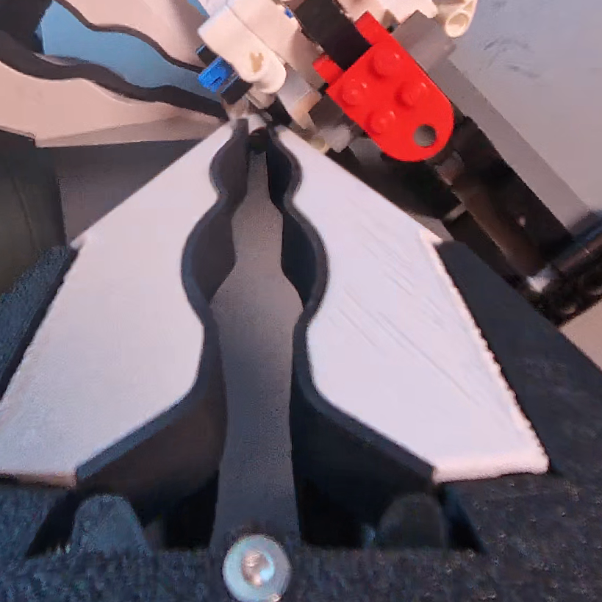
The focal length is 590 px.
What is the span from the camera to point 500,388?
77 millimetres

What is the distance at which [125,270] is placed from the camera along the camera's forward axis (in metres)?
0.089

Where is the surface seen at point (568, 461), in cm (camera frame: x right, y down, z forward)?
(2.9, 1.6, 7.1)

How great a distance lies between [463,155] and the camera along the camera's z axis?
0.149 meters

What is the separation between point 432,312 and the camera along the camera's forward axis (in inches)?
3.39

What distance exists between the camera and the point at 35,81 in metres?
0.154

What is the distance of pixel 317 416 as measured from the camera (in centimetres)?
7.5

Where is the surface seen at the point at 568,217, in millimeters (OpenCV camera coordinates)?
(71, -24, 161)

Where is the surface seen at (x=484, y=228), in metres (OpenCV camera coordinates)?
(0.047, -0.021, 0.156)

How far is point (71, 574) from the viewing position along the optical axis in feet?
0.183

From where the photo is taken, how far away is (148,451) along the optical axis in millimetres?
70

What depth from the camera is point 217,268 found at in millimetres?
105
